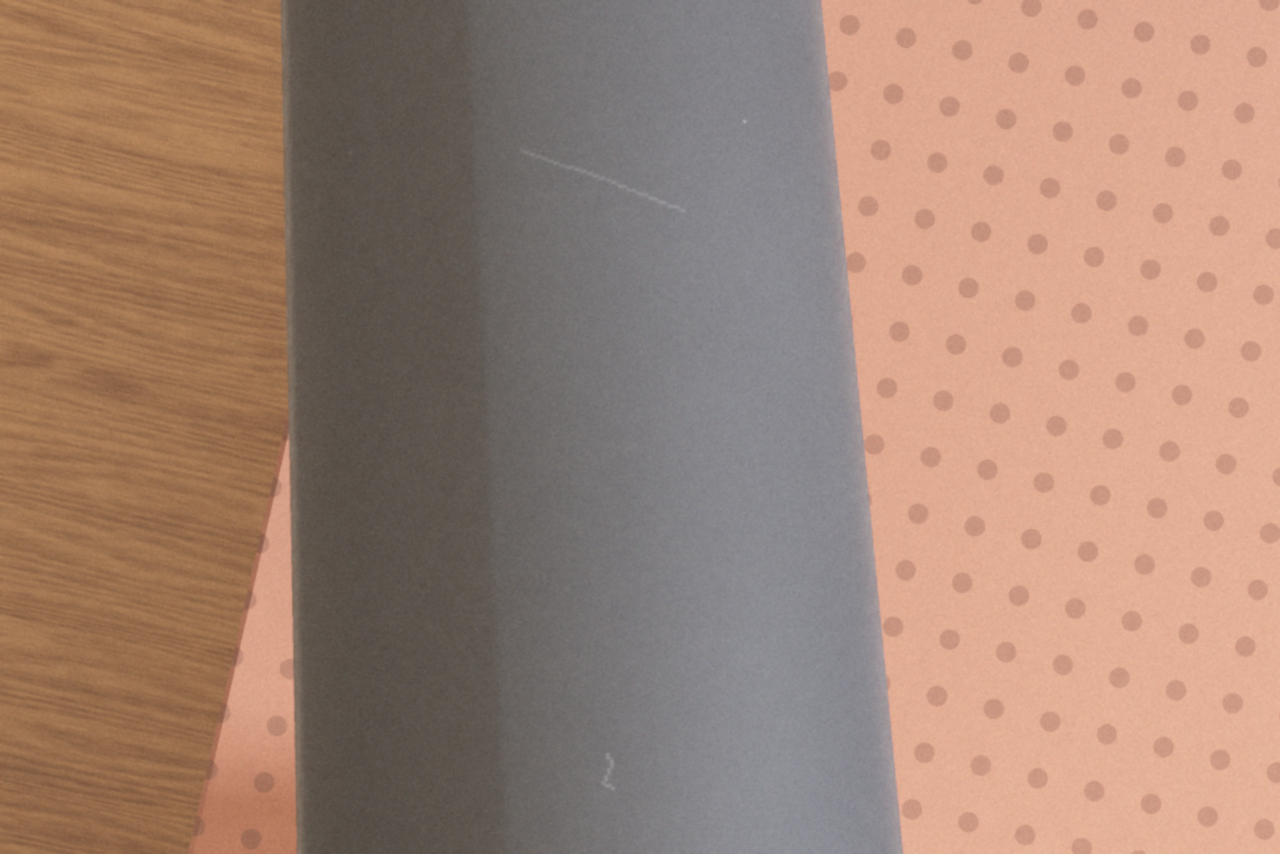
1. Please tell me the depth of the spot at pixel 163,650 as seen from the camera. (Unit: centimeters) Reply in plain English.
About 172.5 cm.
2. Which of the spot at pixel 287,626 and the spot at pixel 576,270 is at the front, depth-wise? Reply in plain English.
The spot at pixel 576,270, it seems.
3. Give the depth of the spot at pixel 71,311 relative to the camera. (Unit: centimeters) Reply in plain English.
It's roughly 173.0 cm from the lens.
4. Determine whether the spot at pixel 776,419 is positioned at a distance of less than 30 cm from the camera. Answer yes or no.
No
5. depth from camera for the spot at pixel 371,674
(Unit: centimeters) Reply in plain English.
Roughly 39.1 cm.
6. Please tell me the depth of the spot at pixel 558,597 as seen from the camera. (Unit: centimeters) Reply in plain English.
The spot at pixel 558,597 sits about 38.5 cm away.
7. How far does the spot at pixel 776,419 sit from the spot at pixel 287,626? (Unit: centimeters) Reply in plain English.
Best guess: 68.9 cm.
